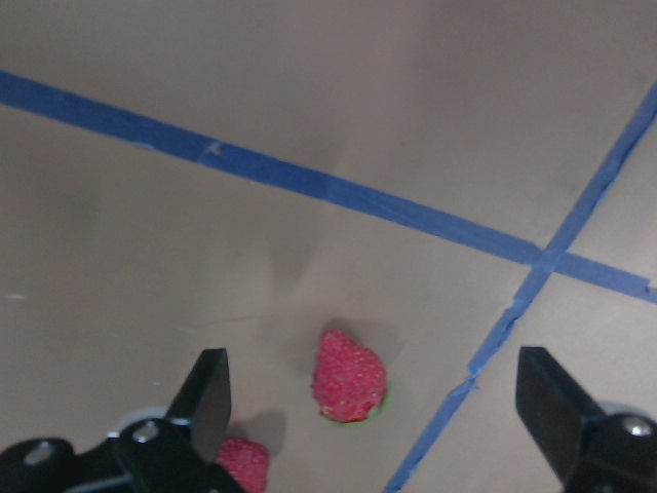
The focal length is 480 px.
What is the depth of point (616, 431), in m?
0.10
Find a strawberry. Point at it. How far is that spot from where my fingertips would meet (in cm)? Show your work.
Where the fingertips would meet: pixel (371, 361), depth ≈ 15.9 cm
Strawberry: pixel (350, 372), depth ≈ 18.2 cm
Ahead = object depth - fingertip depth = 18.2 - 15.9 = 2.3 cm
Right of the fingertips ≈ -0.6 cm
Down from the fingertips ≈ 0.9 cm
Distance = √(ahead² + right² + down²) = √(2.3² + (-0.6)² + 0.9²) = 2.5 cm
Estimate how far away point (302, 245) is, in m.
0.18
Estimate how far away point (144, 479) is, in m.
0.09
